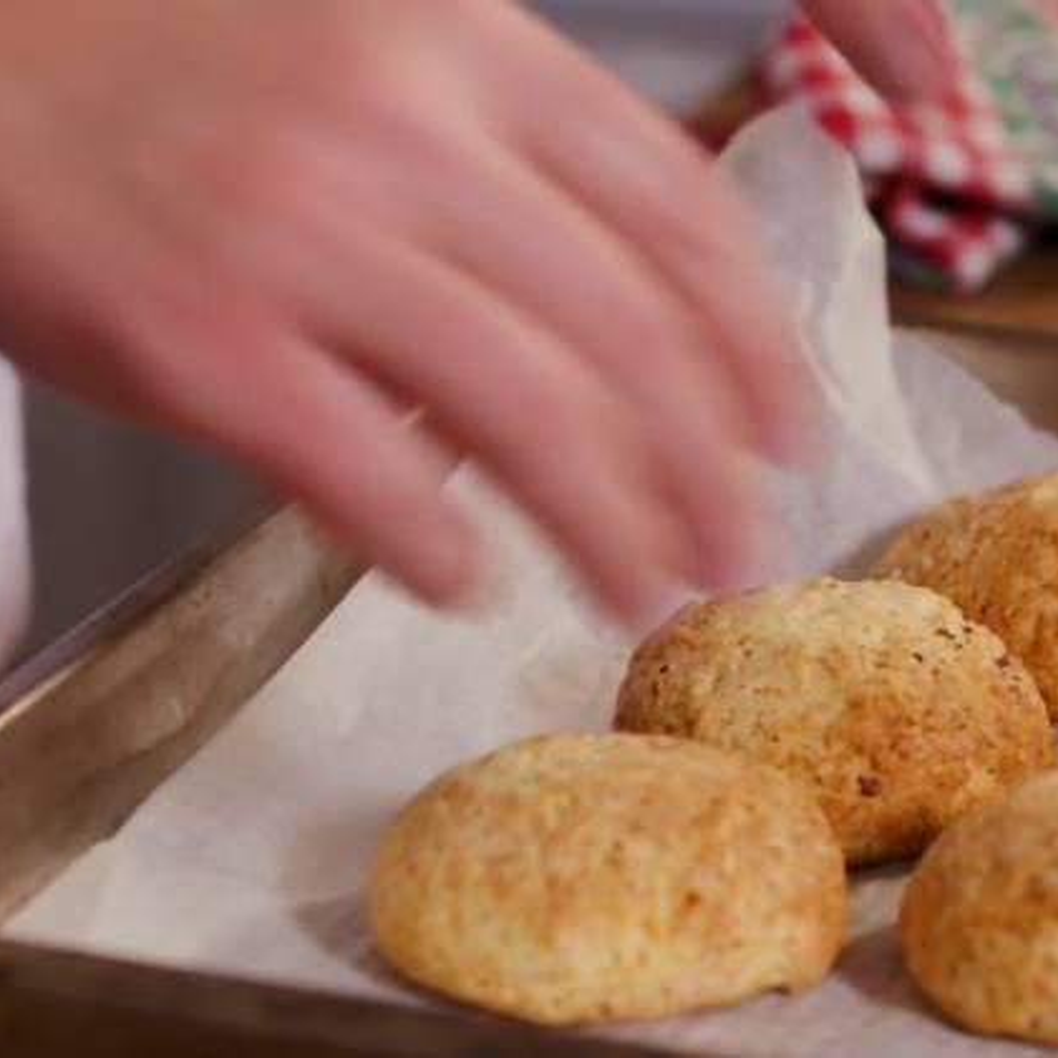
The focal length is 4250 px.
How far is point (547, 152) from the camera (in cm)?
52.9
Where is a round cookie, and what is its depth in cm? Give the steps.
Pixel: (610, 882)
Edge pixels: (369, 887), (842, 877)
Span in the image = √((842 - 369)² + (887 - 877)²) = 473 px
Real span ≈ 7.5 cm
Depth = focal length × real span / span in the image = 4250 × 7.5 / 473 = 67.4 cm
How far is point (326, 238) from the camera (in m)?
0.51
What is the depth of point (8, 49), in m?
0.51
